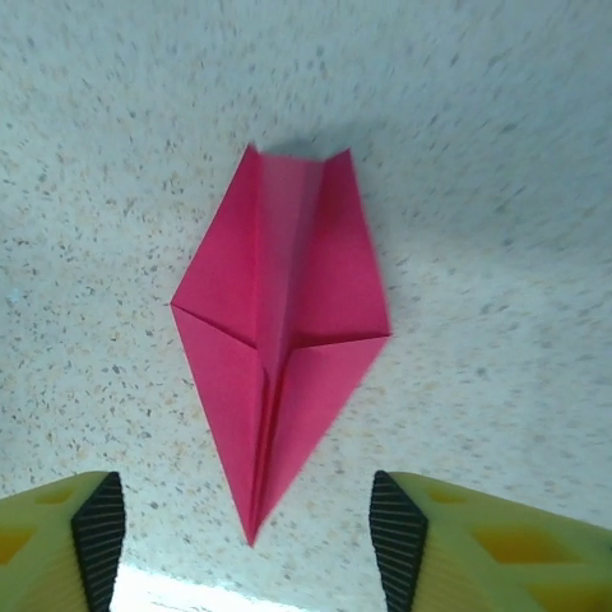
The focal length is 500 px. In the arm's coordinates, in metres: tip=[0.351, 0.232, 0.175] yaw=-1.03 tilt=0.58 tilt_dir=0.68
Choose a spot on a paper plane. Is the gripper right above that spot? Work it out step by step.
Paper plane: at (283, 325)
Going straight down, the gripper lands at: (274, 418)
Error right in the picture: about 0.006 m
Error up in the picture: about 0.044 m
Picture right, in the arm's axes = (cos(yaw), sin(yaw)) = (cos(-1.03), sin(-1.03)) = (0.515, -0.857)
Picture up, in the arm's axes = (-sin(yaw), cos(yaw)) = (0.857, 0.515)
Move = error right * picture right + error up * picture up = 0.006 * (0.515, -0.857) + 0.044 * (0.857, 0.515) = (0.041, 0.018) m
Target = tip + move = (0.351, 0.232) + (0.041, 0.018) = (0.392, 0.250) m
Distance to move = sqrt(0.041^2 + 0.018^2) = 0.045 m
Lined up (within 0.02 m)? 0.045 >= 0.02, so no
